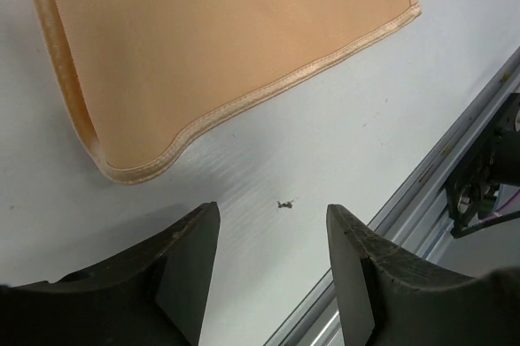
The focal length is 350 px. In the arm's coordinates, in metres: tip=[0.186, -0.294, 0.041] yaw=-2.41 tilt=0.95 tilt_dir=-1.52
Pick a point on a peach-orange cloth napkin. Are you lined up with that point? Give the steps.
Peach-orange cloth napkin: pixel (170, 43)
Spot straight below the gripper: (231, 195)
Offset right in the picture ~ -0.030 m
Offset up in the picture ~ 0.068 m
Picture right, in the arm's axes = (cos(yaw), sin(yaw)) = (cos(-2.41), sin(-2.41)) = (-0.744, -0.668)
Picture up, in the arm's axes = (-sin(yaw), cos(yaw)) = (0.668, -0.744)
Move = offset right * picture right + offset up * picture up = -0.030 * (-0.744, -0.668) + 0.068 * (0.668, -0.744) = (0.068, -0.031) m
Target = tip + move = (0.186, -0.294) + (0.068, -0.031) = (0.254, -0.325) m
Distance to move = sqrt(0.068**2 + (-0.031)**2) = 0.075 m
Lined up (within 0.02 m)? 0.075 >= 0.02, so no
